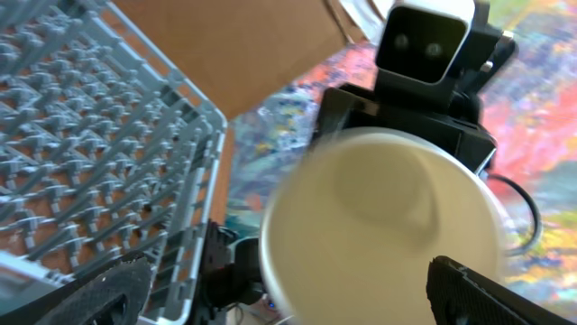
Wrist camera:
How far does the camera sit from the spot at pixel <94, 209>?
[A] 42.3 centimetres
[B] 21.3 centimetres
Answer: [A] 42.3 centimetres
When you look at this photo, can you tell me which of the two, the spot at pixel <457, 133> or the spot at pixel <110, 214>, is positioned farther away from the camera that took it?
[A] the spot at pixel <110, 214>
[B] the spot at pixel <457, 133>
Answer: [A] the spot at pixel <110, 214>
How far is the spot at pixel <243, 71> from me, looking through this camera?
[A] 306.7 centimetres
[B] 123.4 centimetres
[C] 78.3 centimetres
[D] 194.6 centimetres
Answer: [C] 78.3 centimetres
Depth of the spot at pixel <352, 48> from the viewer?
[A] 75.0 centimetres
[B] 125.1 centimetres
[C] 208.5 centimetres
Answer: [A] 75.0 centimetres
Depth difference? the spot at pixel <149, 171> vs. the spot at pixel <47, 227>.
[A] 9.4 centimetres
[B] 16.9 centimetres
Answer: [B] 16.9 centimetres
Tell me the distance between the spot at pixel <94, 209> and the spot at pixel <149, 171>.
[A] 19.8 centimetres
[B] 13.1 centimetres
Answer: [B] 13.1 centimetres
